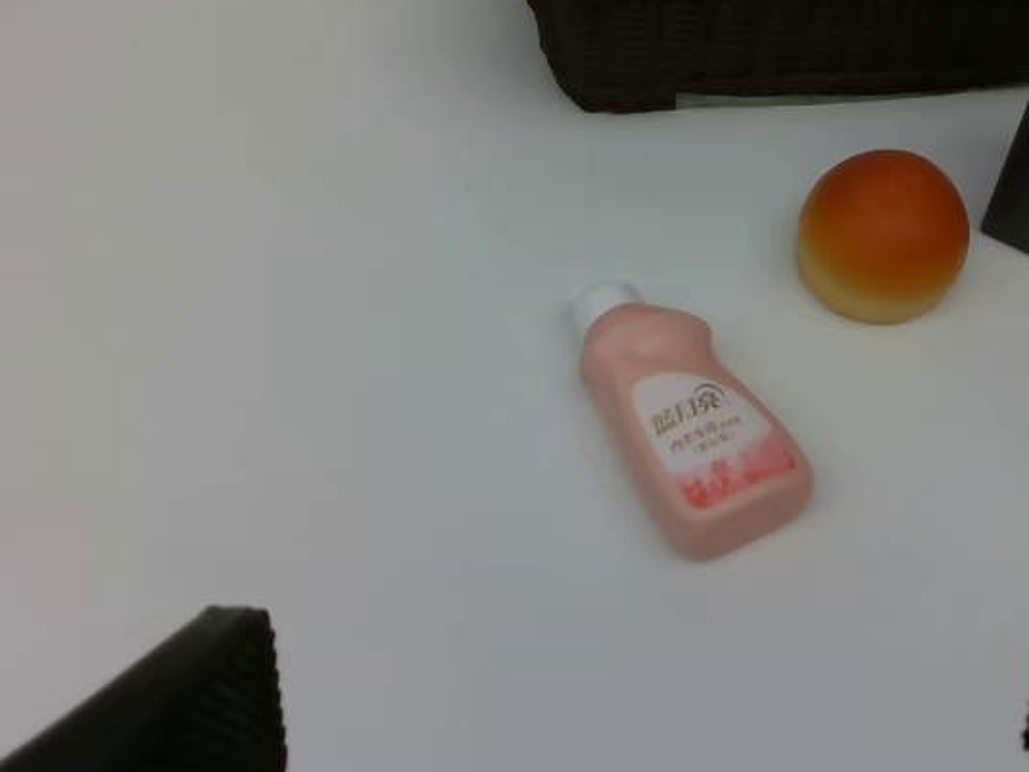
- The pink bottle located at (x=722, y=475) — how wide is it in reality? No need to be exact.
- Approximately 5 centimeters.
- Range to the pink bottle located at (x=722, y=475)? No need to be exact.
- Approximately 40 centimeters.
